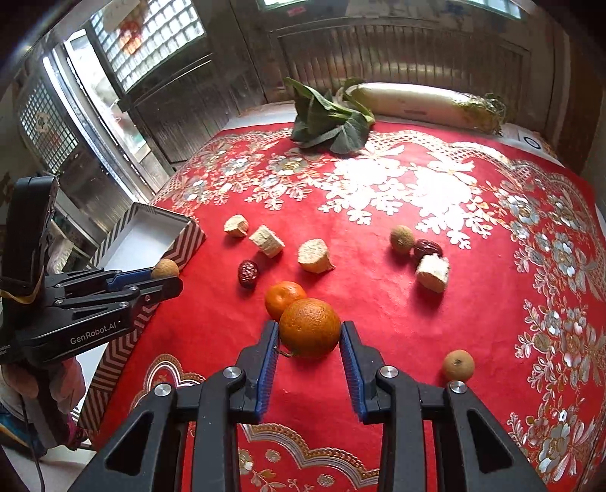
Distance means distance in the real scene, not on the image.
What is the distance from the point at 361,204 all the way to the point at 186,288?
21.9cm

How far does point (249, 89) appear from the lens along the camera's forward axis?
1.776 feet

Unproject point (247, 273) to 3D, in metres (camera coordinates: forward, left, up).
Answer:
(0.215, 0.053, -0.004)

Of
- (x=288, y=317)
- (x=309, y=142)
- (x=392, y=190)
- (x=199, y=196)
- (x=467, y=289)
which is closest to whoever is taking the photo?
(x=288, y=317)

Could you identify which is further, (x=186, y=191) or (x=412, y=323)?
(x=186, y=191)

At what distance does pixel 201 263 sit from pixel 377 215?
206 mm

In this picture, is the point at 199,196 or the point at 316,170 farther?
the point at 199,196

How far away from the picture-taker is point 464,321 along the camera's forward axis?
6.14 inches

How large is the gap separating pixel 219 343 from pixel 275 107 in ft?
1.90

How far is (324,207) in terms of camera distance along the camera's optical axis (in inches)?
10.02

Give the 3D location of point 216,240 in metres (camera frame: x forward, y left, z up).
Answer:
(0.271, 0.108, 0.036)

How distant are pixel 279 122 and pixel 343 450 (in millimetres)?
541

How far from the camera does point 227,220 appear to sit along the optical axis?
285 millimetres

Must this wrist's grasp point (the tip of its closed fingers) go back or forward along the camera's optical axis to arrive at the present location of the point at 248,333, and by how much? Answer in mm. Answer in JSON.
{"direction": "forward", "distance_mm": 68}

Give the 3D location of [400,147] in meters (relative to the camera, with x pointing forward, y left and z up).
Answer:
(0.285, -0.139, 0.177)

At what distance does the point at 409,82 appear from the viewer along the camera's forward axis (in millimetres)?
378

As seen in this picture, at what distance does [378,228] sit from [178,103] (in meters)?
0.94

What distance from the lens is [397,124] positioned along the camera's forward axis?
322 millimetres

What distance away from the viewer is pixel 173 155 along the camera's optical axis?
954 millimetres

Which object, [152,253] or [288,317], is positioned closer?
[288,317]

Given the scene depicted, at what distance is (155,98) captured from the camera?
2.068ft

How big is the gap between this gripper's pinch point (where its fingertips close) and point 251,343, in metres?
0.08

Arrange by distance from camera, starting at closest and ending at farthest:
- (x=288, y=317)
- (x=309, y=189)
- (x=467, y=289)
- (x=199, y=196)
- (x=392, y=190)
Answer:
1. (x=288, y=317)
2. (x=467, y=289)
3. (x=392, y=190)
4. (x=309, y=189)
5. (x=199, y=196)

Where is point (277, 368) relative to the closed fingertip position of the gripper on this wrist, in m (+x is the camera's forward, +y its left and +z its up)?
(0.046, 0.023, -0.043)

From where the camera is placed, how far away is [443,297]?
0.17 metres

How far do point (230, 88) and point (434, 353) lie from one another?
2.729ft

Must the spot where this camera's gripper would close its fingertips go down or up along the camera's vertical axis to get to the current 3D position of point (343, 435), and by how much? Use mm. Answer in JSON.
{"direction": "down", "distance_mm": 84}
